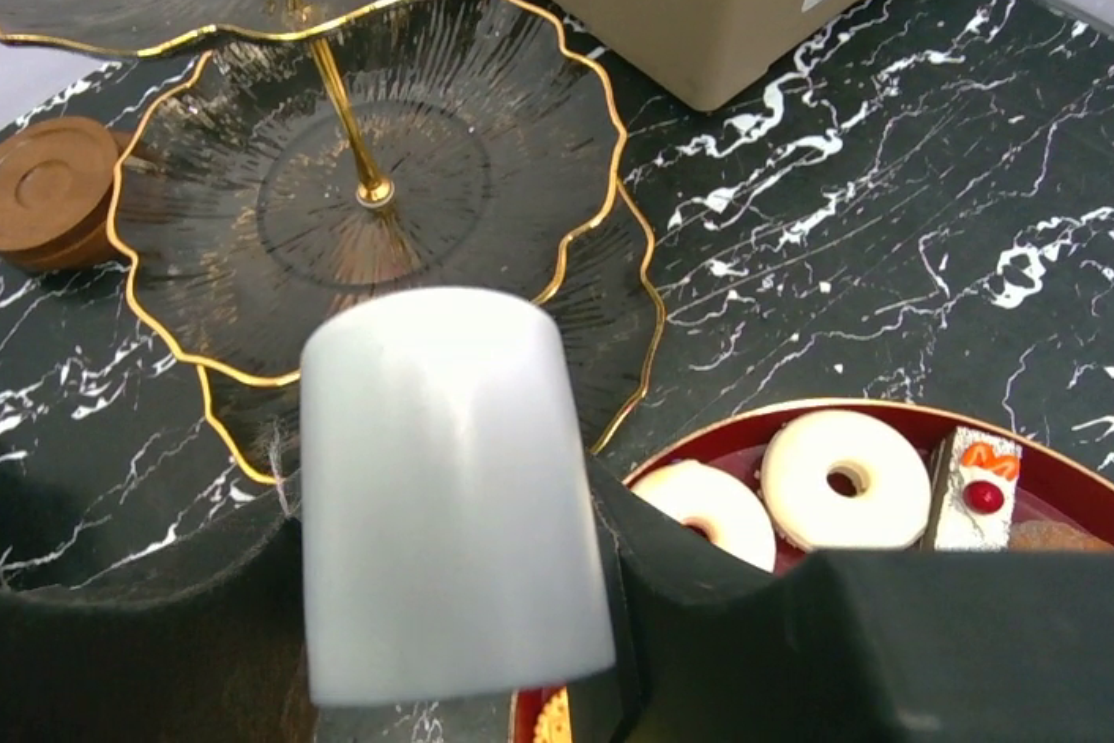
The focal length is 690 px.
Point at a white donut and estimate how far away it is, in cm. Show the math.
Location: (832, 442)
Edge pixels: (761, 481), (928, 478)
Span in the image = sqrt((928 - 761)**2 + (481 - 478)**2) = 167 px
Real span ~ 6.9 cm
Depth = focal length * real span / span in the image = 690 * 6.9 / 167 = 28.5 cm
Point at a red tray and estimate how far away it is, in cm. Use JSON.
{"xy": [1064, 494], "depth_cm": 29.7}
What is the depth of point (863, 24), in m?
0.447
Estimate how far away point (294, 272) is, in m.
0.273
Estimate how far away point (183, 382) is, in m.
0.405
